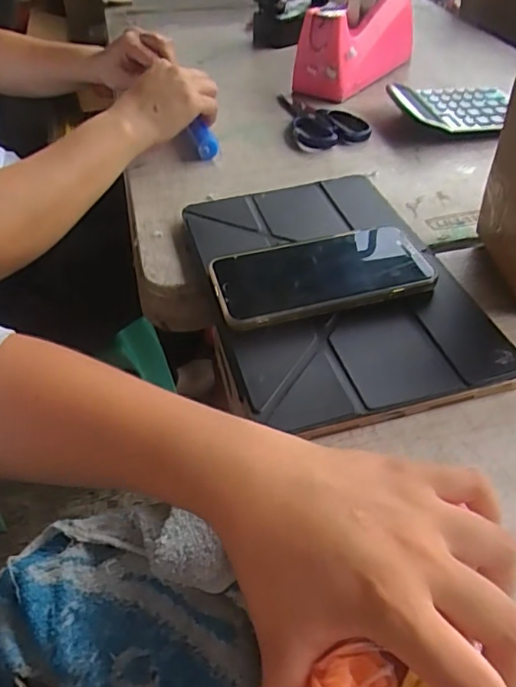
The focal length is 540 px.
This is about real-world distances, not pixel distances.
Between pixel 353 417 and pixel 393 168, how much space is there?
13.80 inches

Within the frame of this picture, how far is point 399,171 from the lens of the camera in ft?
1.864

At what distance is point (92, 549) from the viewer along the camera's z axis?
1.220 ft

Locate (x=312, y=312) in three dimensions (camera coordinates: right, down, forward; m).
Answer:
(0.038, -0.022, 0.375)

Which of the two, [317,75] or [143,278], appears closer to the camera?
[143,278]

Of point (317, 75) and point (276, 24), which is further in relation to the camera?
point (276, 24)

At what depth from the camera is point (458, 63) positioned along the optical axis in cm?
81.7

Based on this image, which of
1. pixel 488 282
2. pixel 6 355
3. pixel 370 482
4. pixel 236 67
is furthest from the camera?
pixel 236 67

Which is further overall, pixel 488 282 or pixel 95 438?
pixel 488 282

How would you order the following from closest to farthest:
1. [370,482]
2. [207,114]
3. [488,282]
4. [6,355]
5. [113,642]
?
[370,482] < [6,355] < [113,642] < [488,282] < [207,114]

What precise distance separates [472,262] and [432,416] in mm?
179

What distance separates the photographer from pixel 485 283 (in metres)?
0.423

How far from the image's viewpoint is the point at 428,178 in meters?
0.551

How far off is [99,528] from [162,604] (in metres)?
0.082

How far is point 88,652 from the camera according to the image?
1.059ft

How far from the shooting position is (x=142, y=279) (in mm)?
461

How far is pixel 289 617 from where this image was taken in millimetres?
205

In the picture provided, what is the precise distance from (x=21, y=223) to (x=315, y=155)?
0.311m

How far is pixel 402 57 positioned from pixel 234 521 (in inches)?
29.94

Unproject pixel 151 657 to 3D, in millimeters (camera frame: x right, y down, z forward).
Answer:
(-64, 189, 321)

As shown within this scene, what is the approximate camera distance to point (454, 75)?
800mm

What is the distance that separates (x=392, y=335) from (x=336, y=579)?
0.204m

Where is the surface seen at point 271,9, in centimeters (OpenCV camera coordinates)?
(2.1, -54.4, 87.8)
